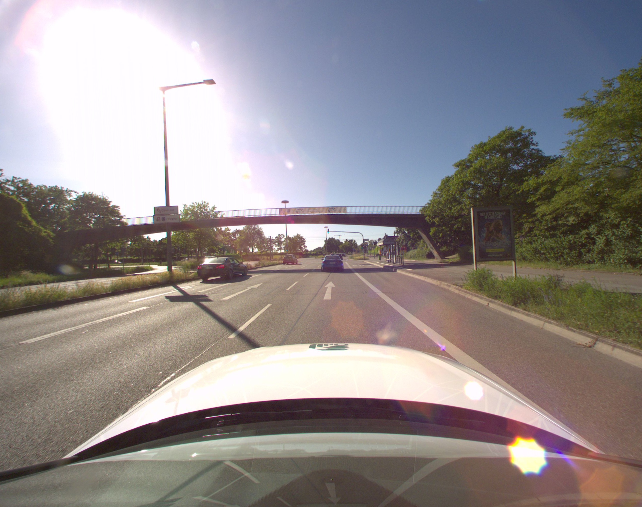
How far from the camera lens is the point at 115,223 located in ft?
117

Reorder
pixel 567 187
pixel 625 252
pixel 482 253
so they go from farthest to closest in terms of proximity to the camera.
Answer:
pixel 567 187, pixel 625 252, pixel 482 253

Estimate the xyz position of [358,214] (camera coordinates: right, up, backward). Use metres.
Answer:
(3.88, 4.34, -27.98)

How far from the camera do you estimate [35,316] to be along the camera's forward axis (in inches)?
280

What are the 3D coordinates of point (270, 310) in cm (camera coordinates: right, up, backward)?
(-156, -162, -678)

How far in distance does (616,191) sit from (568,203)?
3.00 meters

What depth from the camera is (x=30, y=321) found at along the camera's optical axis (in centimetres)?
655

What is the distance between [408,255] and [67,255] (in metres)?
48.7

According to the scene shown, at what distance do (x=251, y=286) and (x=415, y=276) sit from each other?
9.37 m

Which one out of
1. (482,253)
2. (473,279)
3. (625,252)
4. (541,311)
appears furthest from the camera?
(625,252)

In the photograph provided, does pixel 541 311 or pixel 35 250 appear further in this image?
pixel 35 250

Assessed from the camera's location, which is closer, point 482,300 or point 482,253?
point 482,300

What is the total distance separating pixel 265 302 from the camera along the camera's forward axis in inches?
314

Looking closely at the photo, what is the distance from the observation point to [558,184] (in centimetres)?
1418

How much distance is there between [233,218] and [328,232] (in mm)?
21647

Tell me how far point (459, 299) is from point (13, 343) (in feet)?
35.3

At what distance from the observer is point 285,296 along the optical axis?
890 centimetres

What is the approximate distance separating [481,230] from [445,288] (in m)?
2.55

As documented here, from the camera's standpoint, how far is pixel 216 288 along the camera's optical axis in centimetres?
1218

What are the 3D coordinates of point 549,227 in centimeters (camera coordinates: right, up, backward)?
(1443, 155, -1548)

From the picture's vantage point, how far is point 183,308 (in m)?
7.58

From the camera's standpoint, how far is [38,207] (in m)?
40.5

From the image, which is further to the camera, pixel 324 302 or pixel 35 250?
pixel 35 250
